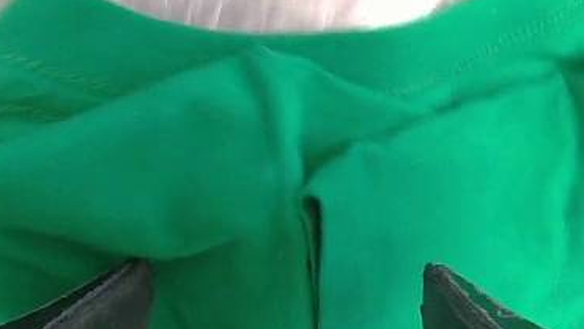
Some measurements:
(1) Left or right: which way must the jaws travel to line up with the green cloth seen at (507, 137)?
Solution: Hmm, right.
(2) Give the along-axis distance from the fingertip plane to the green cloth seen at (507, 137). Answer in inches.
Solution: 2.3 in ahead.
